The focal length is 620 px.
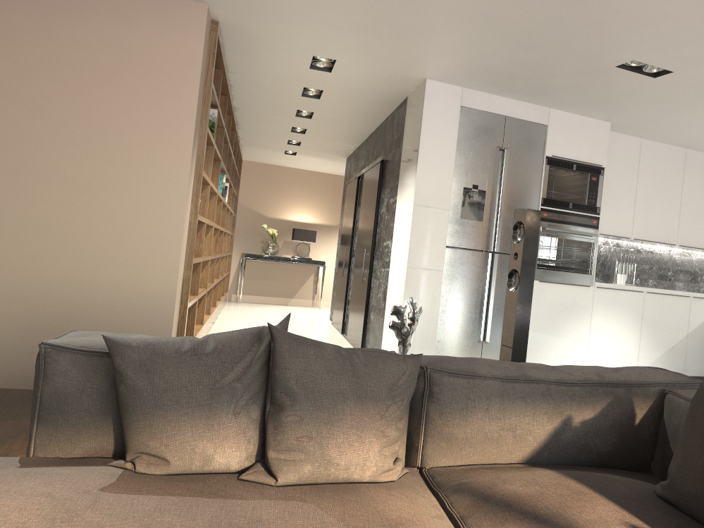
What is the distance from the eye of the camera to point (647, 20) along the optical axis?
10.9ft

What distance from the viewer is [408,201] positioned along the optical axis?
517 cm

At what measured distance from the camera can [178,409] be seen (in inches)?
62.3

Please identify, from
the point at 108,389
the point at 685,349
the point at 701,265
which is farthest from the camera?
the point at 701,265

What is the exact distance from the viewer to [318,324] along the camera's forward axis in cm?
883

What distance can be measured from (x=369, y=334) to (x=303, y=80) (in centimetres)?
251

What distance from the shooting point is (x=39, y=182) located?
13.0 ft

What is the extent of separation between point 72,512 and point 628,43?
3.78m

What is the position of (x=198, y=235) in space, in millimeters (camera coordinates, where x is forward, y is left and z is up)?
(5282, 1254, 239)

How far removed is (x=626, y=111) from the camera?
16.8 ft

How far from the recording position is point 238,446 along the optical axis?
159 cm

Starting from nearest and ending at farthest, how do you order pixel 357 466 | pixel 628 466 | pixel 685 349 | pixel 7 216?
pixel 357 466 < pixel 628 466 < pixel 7 216 < pixel 685 349

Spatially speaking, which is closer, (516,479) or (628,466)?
(516,479)

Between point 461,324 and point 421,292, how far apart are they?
1.53 feet

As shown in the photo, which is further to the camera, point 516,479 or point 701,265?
point 701,265

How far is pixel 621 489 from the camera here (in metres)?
1.61

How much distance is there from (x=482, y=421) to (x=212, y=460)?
791 mm

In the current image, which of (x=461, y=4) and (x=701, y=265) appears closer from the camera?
(x=461, y=4)

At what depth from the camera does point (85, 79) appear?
3.97 m

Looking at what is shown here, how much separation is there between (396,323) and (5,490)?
1487mm

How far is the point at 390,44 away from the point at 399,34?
226 mm

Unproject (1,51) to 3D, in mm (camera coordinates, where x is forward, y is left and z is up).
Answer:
(3905, 2057, 1259)

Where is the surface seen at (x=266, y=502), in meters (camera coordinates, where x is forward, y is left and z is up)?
(1.42, 0.19, -0.53)
